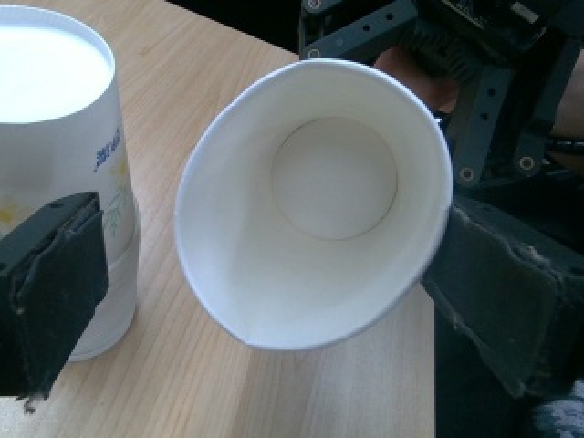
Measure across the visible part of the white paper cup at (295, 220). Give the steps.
Actual size: about 7.5 cm
Opposite edges: (207, 309), (417, 100)
Apparent size = sqrt((417 - 207)^2 + (309 - 100)^2) = 296 px
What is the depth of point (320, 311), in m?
0.12
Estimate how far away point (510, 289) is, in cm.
7.0
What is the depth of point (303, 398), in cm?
25.2
